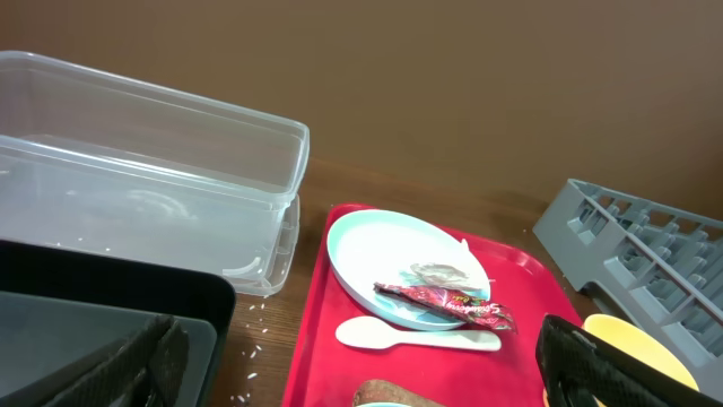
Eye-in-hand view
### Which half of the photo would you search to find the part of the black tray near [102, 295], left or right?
left

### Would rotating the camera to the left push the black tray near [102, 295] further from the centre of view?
no

